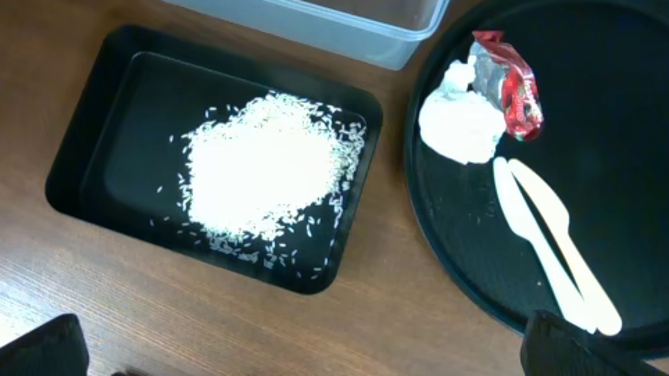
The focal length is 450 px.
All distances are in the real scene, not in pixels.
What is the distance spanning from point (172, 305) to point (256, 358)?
0.293ft

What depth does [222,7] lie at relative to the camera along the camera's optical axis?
1.354 ft

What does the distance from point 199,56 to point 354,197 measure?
0.675 feet

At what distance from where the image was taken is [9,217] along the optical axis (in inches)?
16.22

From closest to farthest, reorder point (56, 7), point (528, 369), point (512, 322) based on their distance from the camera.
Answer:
point (528, 369)
point (512, 322)
point (56, 7)

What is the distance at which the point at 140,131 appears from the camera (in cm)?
42.9

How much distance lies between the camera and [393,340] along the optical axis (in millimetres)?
411

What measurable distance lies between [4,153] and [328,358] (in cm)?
36.9

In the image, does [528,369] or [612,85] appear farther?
[612,85]

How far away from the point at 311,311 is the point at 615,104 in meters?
0.353

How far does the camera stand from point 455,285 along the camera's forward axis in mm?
405

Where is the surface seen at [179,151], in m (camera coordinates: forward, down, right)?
(0.428, -0.035, -0.150)

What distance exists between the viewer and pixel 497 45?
42.6 cm

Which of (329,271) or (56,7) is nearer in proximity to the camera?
(329,271)

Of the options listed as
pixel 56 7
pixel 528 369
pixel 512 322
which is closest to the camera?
pixel 528 369

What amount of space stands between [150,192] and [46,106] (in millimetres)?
142

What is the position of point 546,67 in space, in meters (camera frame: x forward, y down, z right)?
(0.452, -0.119, 0.208)

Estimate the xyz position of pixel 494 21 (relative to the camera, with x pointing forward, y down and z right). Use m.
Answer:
(0.455, -0.167, 0.160)

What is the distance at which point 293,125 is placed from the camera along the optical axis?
435mm

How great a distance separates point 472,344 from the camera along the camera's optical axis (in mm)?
413

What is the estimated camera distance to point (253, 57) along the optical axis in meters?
0.423

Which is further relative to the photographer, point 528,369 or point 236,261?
point 236,261

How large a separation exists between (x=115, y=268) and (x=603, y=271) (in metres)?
0.448
